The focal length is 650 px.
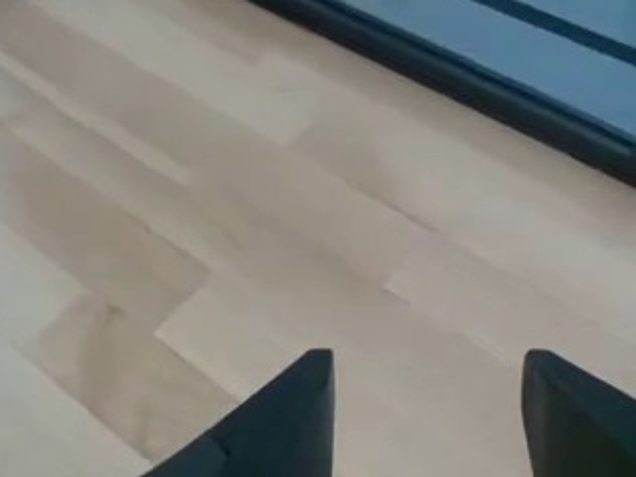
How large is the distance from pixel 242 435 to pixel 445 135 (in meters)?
0.367

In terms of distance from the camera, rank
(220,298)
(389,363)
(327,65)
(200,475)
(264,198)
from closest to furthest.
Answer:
(200,475) → (389,363) → (220,298) → (264,198) → (327,65)

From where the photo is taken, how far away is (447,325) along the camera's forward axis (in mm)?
338

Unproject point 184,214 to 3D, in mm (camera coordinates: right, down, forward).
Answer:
(-77, -13, 392)

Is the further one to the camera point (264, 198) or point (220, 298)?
point (264, 198)

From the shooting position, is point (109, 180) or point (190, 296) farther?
point (109, 180)

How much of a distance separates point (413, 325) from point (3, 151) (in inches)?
11.04

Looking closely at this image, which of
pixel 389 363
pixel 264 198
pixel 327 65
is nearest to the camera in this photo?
pixel 389 363

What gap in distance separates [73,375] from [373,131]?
226mm

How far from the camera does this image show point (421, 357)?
1.076 ft

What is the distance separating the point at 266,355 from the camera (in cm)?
33.4

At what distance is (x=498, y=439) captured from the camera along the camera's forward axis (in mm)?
301

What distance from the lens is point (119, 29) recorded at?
19.56 inches

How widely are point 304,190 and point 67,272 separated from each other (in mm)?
141

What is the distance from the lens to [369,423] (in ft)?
1.017

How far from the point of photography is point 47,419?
322 millimetres

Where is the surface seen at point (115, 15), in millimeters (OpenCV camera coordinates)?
(-148, -164, 507)

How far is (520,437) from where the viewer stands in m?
0.301

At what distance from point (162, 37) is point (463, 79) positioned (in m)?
0.219

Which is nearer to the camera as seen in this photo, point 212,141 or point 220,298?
point 220,298

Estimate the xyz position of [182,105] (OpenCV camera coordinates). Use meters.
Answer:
(-0.088, -0.087, 0.445)

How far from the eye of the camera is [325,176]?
0.403m

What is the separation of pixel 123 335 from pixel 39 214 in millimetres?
103
